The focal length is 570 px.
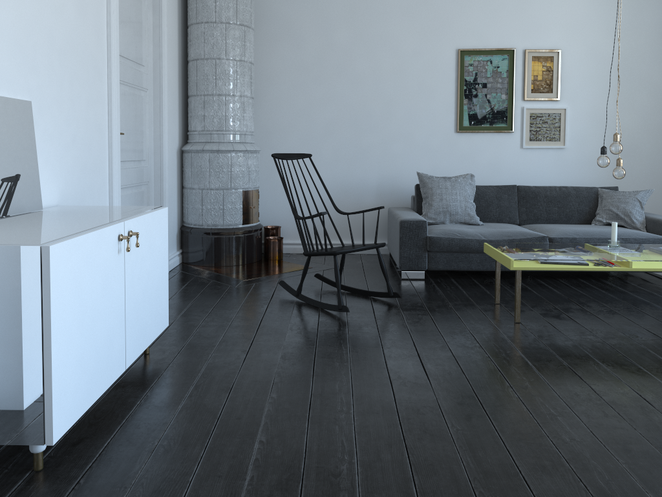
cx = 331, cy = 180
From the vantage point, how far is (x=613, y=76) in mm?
5585

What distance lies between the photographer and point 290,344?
3.01 m

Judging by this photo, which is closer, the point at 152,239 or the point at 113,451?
the point at 113,451

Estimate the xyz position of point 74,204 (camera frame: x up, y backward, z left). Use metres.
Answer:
(-0.13, -3.08, 1.39)

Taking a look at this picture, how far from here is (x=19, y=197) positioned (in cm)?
246

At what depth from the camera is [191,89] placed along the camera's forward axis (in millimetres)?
5103

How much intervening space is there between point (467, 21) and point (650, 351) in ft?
11.8

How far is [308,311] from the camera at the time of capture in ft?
11.9

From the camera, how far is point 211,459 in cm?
188

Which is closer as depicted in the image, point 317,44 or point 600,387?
point 600,387

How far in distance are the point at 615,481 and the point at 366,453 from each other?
780mm

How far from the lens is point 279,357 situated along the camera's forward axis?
9.24 feet

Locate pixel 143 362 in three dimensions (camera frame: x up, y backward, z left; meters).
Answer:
(-0.87, -2.73, 0.90)

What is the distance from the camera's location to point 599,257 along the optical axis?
9300mm

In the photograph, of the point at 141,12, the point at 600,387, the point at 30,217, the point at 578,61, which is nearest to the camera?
the point at 600,387

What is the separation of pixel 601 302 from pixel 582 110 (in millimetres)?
2371

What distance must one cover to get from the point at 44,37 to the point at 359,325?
2267 millimetres

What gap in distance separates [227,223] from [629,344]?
3236 millimetres

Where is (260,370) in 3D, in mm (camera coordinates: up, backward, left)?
(-883, -2650, 326)

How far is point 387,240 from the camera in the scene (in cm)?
552

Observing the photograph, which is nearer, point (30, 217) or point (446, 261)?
point (446, 261)

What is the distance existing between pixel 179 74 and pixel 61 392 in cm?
376

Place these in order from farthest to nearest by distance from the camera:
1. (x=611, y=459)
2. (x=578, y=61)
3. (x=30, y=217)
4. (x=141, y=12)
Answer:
(x=30, y=217)
(x=578, y=61)
(x=141, y=12)
(x=611, y=459)
